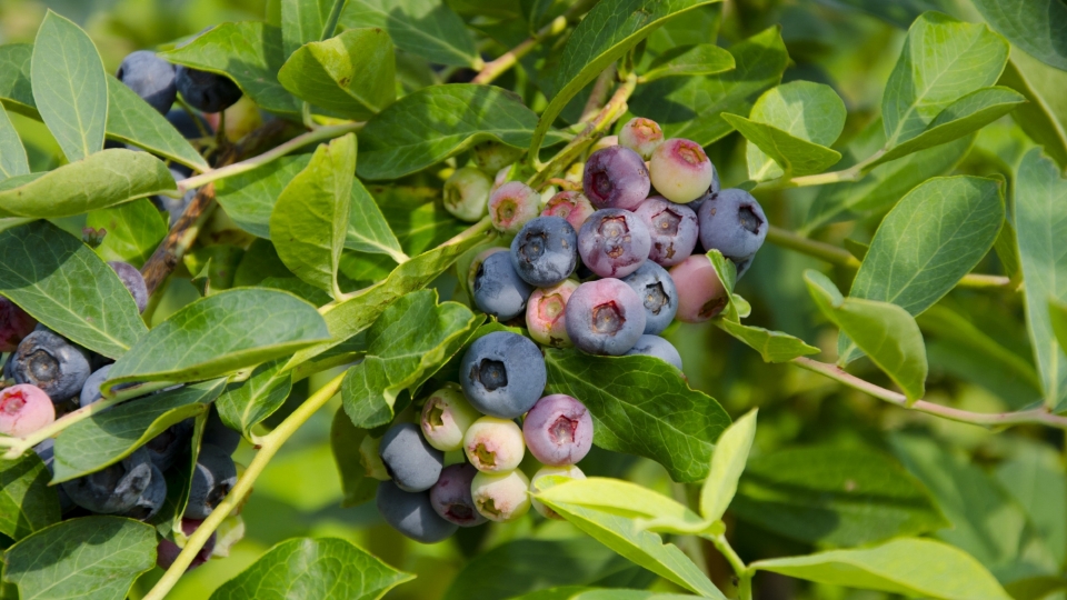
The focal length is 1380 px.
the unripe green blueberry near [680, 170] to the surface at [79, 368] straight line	11.5 cm.
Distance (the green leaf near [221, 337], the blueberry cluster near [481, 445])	5.4 cm.
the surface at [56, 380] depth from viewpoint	24.6 cm.
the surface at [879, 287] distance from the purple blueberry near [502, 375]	7.5 cm.
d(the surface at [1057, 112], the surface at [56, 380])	22.4 cm.
